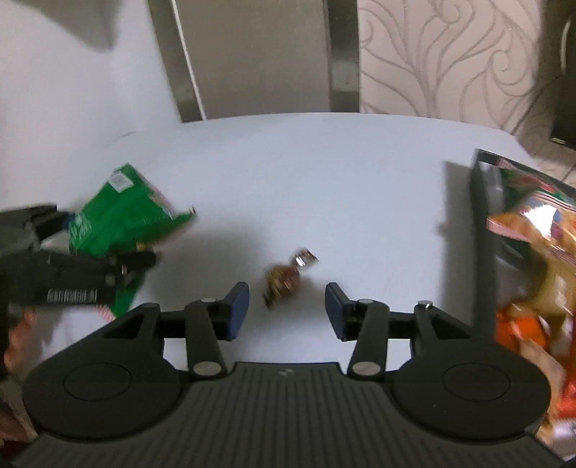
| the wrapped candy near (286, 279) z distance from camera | 21cm |
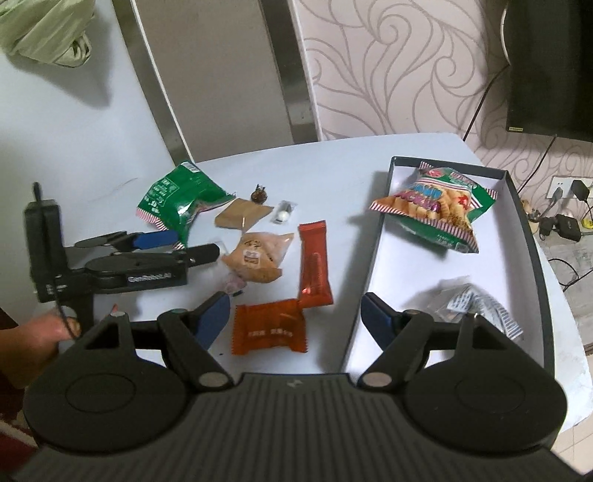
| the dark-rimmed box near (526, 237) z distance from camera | 22cm |
